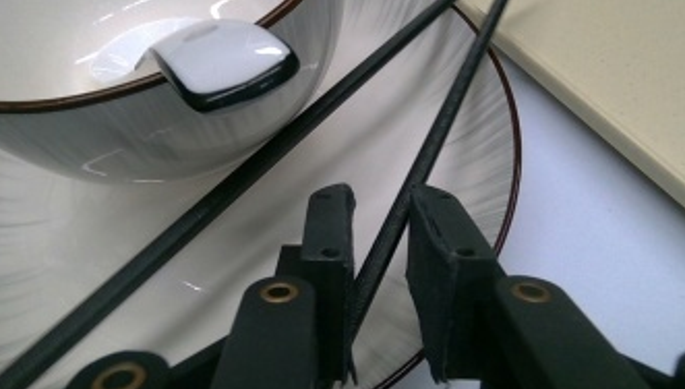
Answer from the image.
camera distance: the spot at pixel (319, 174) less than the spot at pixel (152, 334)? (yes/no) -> No.
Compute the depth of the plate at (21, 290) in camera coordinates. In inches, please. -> The range from the camera to the plate at (21, 290) is 5.2 inches.
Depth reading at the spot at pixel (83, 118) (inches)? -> The spot at pixel (83, 118) has a depth from the camera of 3.4 inches.
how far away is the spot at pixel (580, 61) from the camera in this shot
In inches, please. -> The camera is separated from the spot at pixel (580, 61) by 6.7 inches.
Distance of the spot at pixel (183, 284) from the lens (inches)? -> Along the camera's viewing axis, the spot at pixel (183, 284) is 5.3 inches out.
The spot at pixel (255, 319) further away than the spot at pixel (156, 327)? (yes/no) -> No.
